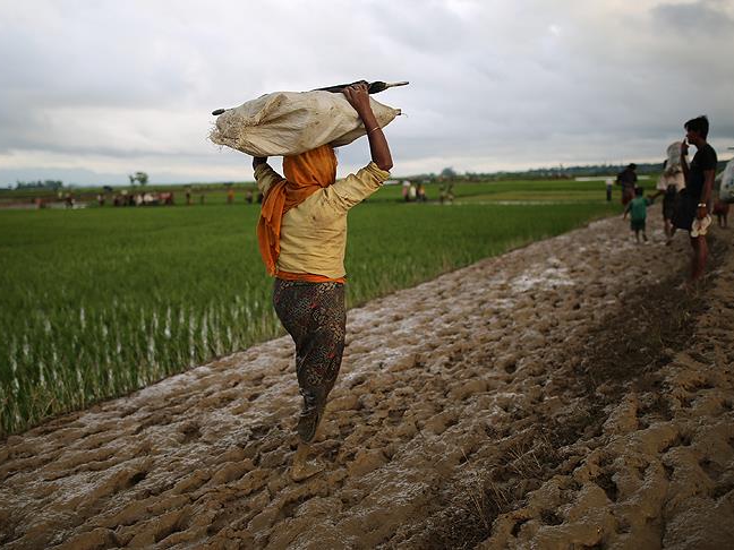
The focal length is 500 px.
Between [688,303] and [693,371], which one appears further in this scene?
[688,303]

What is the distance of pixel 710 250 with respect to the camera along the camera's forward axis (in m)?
7.75

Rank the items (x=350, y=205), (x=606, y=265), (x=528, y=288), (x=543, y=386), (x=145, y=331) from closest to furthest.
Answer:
(x=350, y=205), (x=543, y=386), (x=145, y=331), (x=528, y=288), (x=606, y=265)

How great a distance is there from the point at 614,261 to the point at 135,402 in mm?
7543

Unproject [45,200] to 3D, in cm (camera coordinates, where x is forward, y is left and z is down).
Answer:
(4810, 3245, -750)

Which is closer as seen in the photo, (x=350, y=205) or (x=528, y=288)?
(x=350, y=205)

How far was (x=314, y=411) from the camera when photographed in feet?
8.65

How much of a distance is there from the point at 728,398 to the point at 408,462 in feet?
5.80

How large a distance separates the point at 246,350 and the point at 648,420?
12.8 ft

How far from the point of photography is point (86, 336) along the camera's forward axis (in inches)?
222

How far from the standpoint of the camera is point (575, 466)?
2418mm

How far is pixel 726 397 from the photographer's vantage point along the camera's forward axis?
2.85 m

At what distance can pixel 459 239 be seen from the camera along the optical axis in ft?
44.3

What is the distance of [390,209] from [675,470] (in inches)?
1006

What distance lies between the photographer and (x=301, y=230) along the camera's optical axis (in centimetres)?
242

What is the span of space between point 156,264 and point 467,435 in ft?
30.7

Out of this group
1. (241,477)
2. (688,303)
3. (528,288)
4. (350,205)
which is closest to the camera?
(350,205)

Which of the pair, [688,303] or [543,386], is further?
[688,303]

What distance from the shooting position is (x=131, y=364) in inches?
195

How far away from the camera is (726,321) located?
13.3 feet

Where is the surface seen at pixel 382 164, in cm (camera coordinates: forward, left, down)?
(231, -7, -51)

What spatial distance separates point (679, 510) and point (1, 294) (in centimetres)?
931

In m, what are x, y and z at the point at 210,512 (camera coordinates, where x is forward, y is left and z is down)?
(2.49, 0.80, 1.21)
